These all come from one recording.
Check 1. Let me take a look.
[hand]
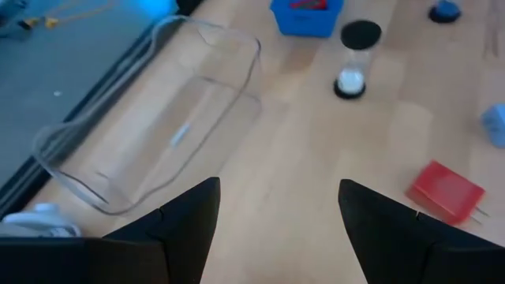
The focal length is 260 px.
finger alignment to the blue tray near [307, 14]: 7.4 cm right, then 11.3 cm up
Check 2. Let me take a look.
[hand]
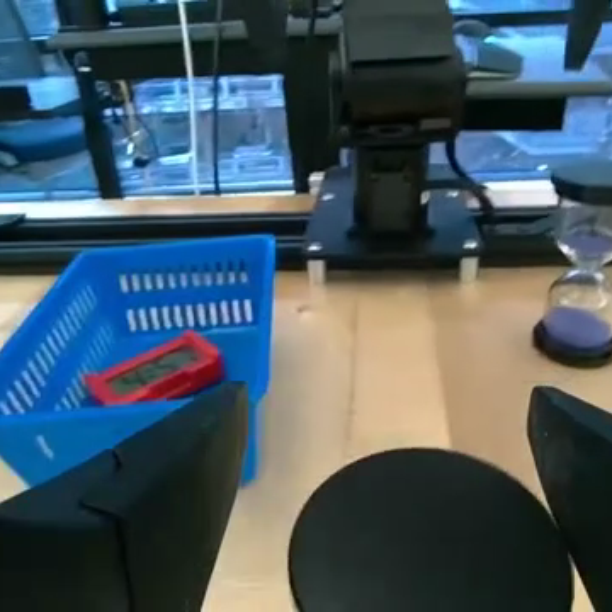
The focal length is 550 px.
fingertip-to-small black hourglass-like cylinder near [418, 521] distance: 2.3 cm
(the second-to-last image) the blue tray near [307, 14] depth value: 41.3 cm
